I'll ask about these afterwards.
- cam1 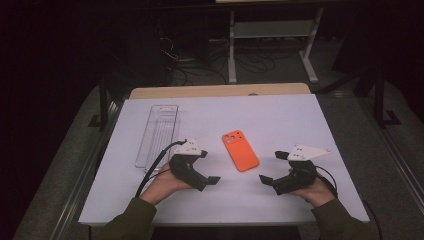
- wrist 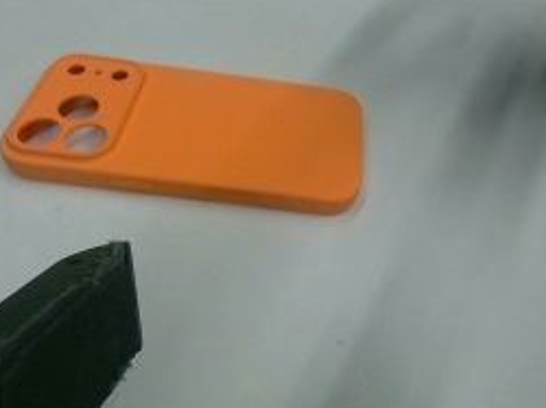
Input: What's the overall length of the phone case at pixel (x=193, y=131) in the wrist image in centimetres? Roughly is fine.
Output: 15 centimetres end to end.
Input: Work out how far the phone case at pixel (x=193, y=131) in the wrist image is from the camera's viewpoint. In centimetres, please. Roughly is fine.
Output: Roughly 21 centimetres.
